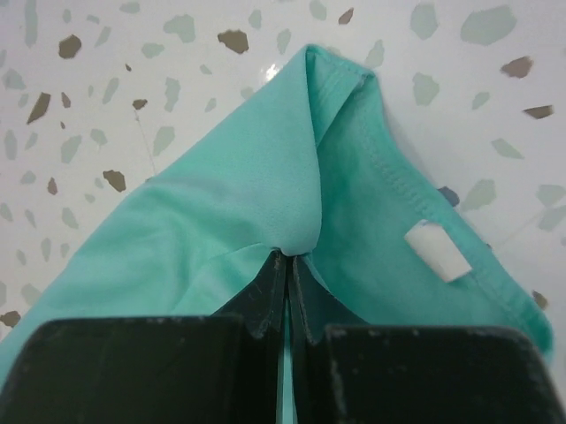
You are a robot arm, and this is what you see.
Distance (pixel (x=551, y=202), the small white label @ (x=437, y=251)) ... 4.9 cm
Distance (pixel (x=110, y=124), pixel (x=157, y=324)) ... 21.0 cm
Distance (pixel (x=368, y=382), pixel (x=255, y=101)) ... 16.0 cm
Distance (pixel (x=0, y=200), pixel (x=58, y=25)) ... 12.5 cm
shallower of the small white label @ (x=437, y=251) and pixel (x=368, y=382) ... pixel (x=368, y=382)
